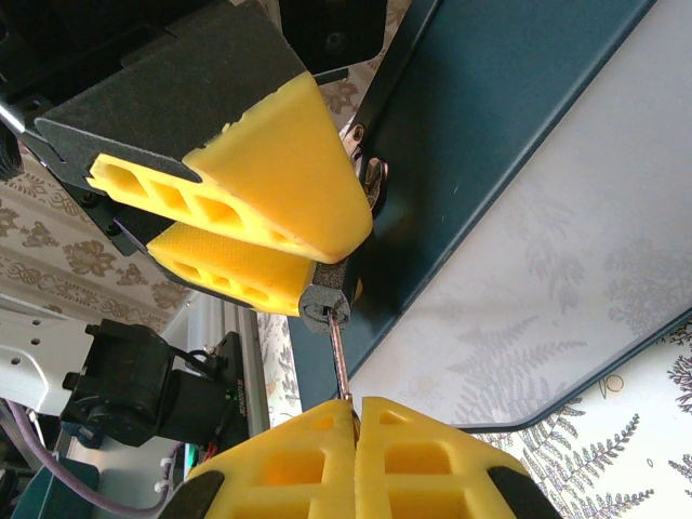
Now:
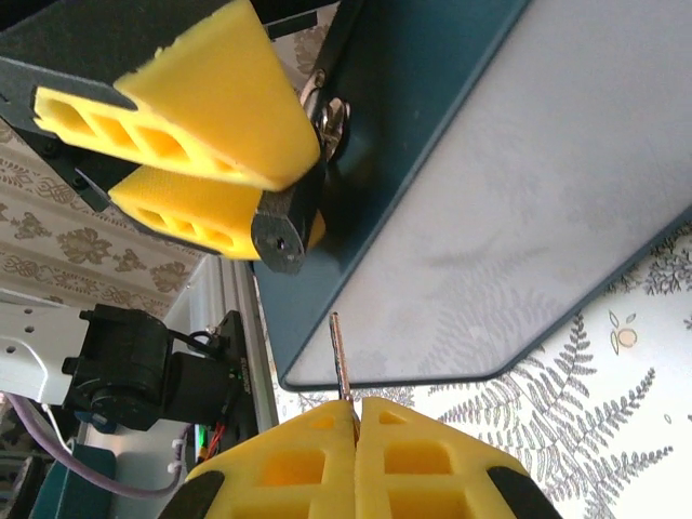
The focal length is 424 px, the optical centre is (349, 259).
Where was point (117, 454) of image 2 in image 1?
[100, 470]
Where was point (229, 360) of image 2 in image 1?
[226, 381]
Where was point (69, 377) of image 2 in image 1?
[69, 392]
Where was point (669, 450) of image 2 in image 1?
[651, 493]
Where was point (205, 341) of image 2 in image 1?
[203, 359]
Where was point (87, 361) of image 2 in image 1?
[87, 378]
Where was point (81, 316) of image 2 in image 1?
[87, 330]
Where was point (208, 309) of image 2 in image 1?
[206, 329]
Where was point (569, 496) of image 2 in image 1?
out of view
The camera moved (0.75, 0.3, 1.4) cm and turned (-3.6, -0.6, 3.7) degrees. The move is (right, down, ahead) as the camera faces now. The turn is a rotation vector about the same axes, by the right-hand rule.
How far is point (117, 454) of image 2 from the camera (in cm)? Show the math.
Match in image 1: (100, 470)
Lens distortion: small
Without the rotation = (100, 470) rotated by (3.6, 0.6, -3.7) degrees = (126, 451)
Disparity in x = 126 - 117 = 9 px, too small to triangulate
Depth by eye: about 63.6 cm
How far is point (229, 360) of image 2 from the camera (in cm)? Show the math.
Match in image 1: (226, 381)
Lens distortion: small
Without the rotation = (226, 381) rotated by (3.6, 0.6, -3.7) degrees = (240, 360)
Disparity in x = 240 - 229 = 11 px
Pixels from centre = 240 - 349 = -109 px
Depth = (focal length * move right - pixels from centre * move ahead) / disparity = (424 * 0.75 - (-109) * 1.4) / 11 = (318 - (-152.6)) / 11 = 470.6 / 11 = 42.8 cm
